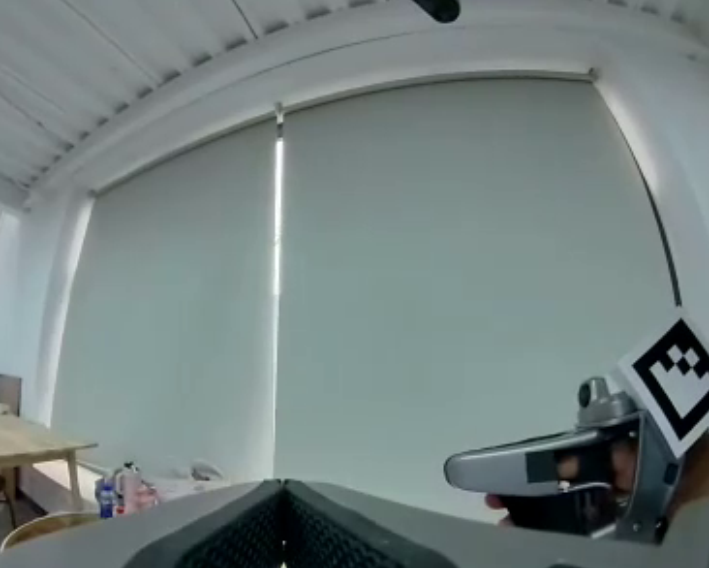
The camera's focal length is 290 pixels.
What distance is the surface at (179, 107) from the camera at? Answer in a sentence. The depth at the surface at (179, 107) is 5.0 ft.
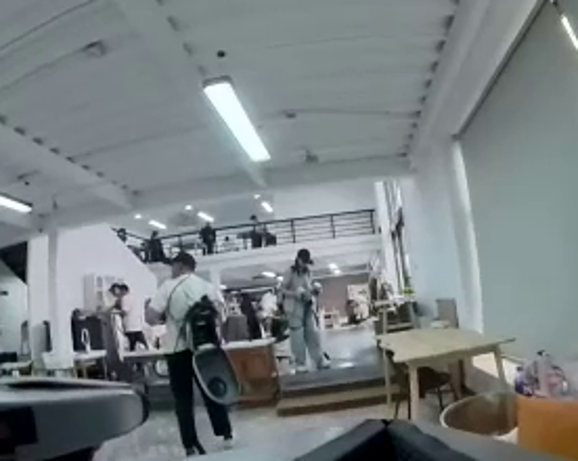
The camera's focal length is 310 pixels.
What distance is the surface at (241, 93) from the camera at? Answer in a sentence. The depth at the surface at (241, 93) is 8.8 ft.
